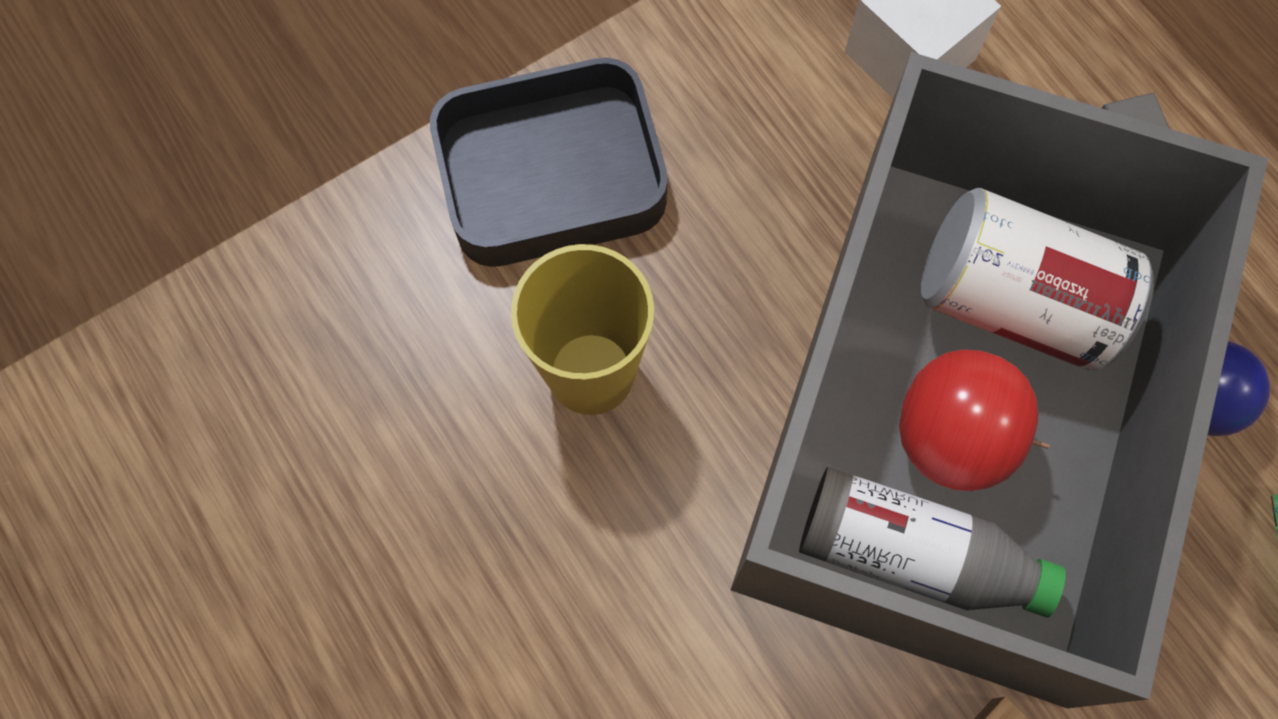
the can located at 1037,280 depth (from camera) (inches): 26.9
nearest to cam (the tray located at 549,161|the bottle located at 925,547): bottle
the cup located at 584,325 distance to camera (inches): 29.6
